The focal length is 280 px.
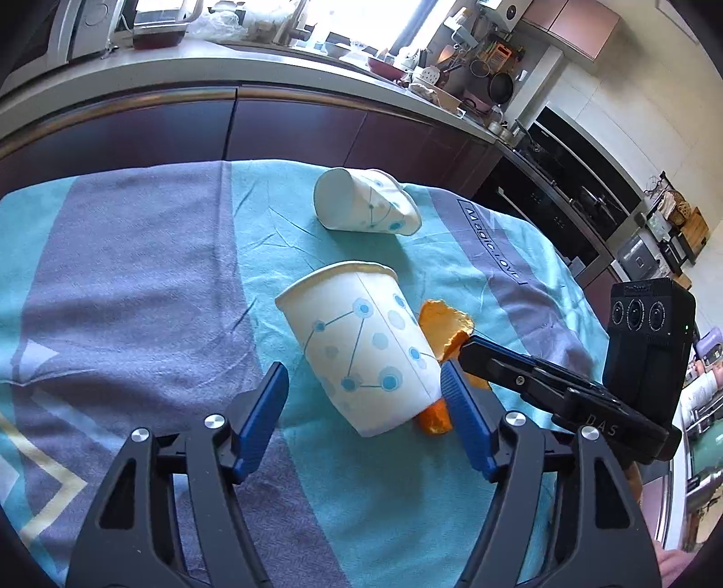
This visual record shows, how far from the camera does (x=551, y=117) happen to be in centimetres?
127.3

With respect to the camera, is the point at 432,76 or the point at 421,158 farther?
the point at 432,76

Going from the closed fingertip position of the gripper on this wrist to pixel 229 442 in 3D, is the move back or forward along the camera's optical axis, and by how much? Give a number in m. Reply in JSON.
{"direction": "back", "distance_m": 0.064}

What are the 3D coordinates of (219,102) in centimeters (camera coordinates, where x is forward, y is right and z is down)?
(32.8, -23.4, -30.8)

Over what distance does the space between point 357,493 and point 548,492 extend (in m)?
0.182

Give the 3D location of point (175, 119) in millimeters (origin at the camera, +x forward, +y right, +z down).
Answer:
(292, -291, -268)

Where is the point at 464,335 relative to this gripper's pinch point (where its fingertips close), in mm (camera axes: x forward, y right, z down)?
(30, 61, -9)

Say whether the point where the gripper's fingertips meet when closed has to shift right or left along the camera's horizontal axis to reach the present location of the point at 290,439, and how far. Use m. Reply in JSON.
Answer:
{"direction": "left", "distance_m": 0.036}

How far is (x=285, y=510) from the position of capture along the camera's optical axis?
0.317 feet

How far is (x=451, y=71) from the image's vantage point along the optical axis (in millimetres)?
1260

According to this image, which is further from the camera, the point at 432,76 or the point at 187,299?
the point at 432,76

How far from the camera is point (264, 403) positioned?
8.7 cm

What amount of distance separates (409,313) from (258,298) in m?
0.092

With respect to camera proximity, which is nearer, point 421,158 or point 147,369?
point 147,369

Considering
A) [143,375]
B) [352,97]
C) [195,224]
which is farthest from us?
[352,97]

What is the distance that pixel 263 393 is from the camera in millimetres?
91

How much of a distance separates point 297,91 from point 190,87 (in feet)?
0.682

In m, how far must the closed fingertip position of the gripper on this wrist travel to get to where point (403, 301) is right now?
0.038

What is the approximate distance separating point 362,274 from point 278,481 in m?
0.108

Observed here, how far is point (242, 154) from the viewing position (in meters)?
0.447

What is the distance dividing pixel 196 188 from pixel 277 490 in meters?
0.224

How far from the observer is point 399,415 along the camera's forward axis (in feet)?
0.365

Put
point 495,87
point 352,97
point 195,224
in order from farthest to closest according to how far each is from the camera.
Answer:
point 495,87
point 352,97
point 195,224

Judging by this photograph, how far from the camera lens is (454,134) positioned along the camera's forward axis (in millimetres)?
942

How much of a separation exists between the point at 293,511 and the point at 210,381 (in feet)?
0.250

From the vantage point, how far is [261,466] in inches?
4.17

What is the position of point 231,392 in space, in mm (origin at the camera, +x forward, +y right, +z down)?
(122, -66, 50)
